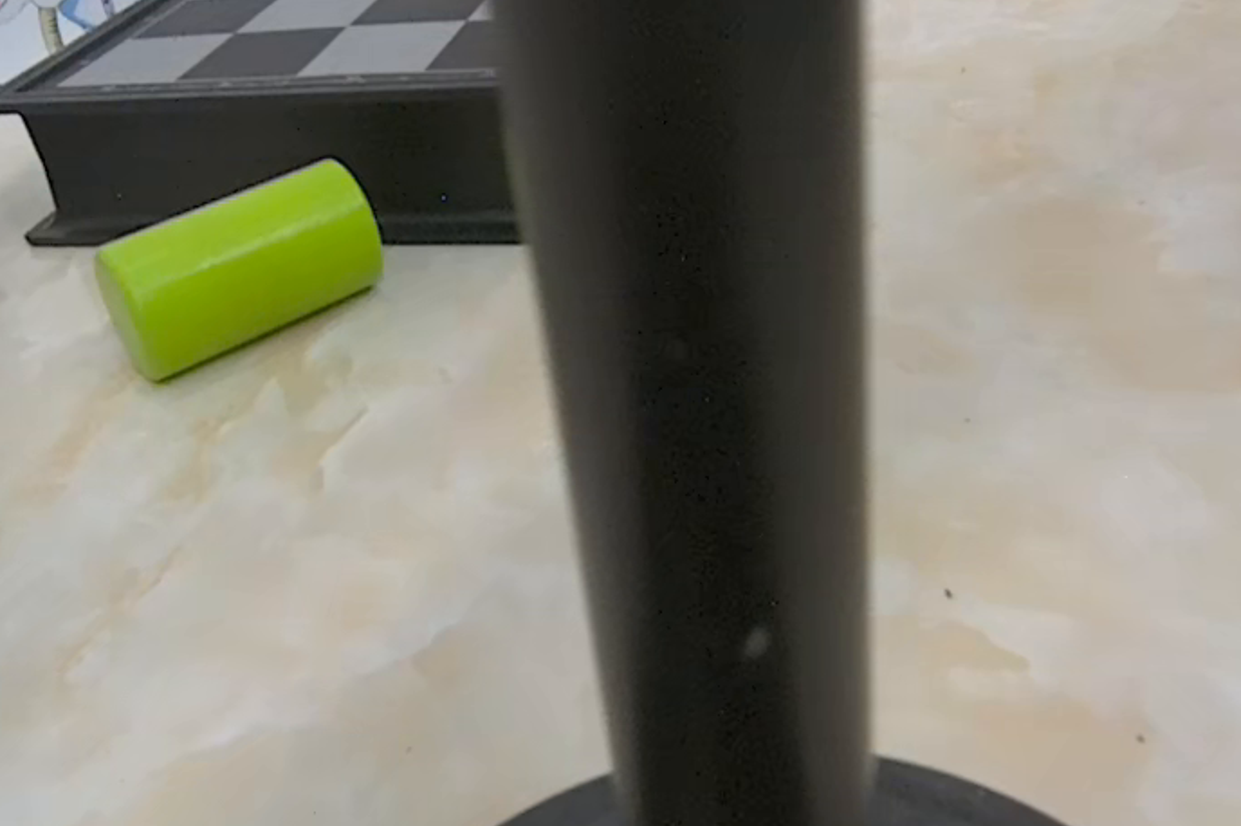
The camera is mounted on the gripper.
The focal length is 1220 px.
(1) Can you estimate how far the chessboard located at (323, 44) is from the small green cylinder located at (251, 262), in mm? A rough figure will do. Spell it out.
Solution: ninety-one millimetres
(2) Figure out the length of the small green cylinder. [mm] A rough figure will do. Spell it out.
Solution: sixty millimetres
(3) Between the small green cylinder and the chessboard, which is at greater depth?
Solution: the chessboard
